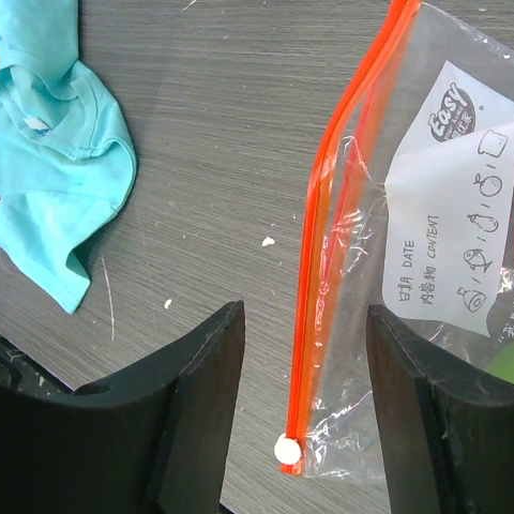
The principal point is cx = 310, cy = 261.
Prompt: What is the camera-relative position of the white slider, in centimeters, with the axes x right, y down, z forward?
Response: (-1.4, 10.8, 24.0)

